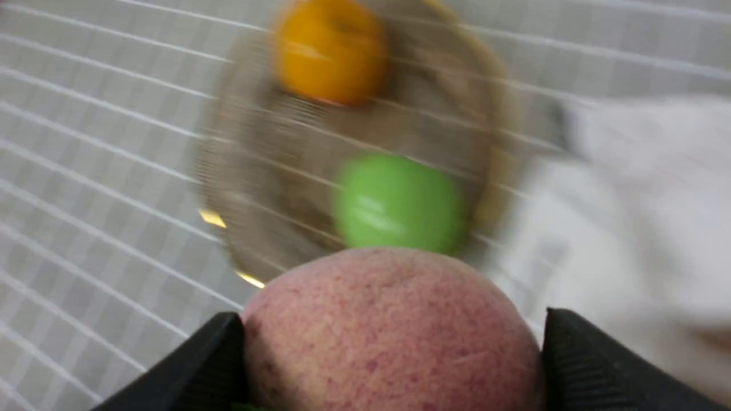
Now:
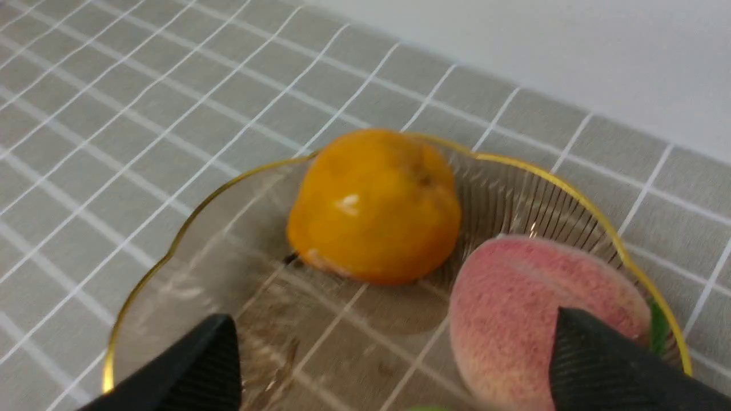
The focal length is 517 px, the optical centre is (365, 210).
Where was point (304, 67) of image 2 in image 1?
out of view
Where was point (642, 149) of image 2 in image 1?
out of view
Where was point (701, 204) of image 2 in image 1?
out of view
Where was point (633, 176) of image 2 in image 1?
out of view
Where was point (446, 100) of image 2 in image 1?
out of view
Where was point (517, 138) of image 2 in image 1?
out of view
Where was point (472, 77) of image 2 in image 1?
out of view
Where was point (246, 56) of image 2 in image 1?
out of view
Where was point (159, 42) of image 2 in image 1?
out of view
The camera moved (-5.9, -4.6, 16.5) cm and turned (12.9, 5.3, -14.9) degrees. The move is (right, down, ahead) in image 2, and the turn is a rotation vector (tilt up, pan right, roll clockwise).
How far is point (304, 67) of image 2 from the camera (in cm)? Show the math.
In image 1: out of view, so can't triangulate
Estimated depth ≈ 34.6 cm
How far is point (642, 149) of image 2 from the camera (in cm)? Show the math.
In image 1: out of view, so can't triangulate
Estimated depth ≈ 29.4 cm
